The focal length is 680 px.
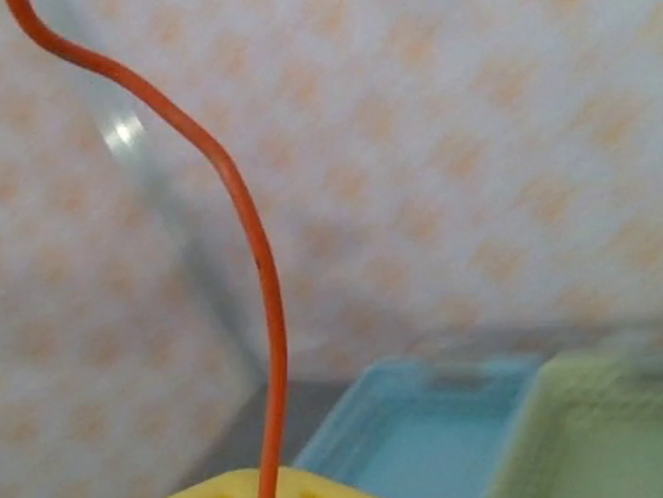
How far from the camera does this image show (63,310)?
0.818 meters

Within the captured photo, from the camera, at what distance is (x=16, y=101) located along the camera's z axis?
798mm

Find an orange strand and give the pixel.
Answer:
(254, 232)

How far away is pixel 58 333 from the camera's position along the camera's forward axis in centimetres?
80.8

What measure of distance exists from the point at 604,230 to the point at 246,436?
21.35 inches

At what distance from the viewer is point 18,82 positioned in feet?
2.635

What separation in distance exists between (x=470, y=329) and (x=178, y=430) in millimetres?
423

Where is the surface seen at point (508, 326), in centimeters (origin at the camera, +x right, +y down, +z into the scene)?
(19.6, 8.6, 77.9)

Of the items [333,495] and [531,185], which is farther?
[531,185]

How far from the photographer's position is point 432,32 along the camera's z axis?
639 millimetres

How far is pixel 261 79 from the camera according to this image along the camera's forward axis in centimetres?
76.4

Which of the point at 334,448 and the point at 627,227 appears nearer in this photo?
the point at 627,227

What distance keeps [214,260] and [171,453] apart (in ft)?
0.903

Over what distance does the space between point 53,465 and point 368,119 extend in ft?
1.787

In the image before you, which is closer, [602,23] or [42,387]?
[602,23]

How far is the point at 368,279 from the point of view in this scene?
0.849 metres

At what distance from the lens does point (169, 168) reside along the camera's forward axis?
3.004ft

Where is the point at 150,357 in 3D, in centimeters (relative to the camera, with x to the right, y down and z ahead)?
(-24.7, 14.8, 90.8)
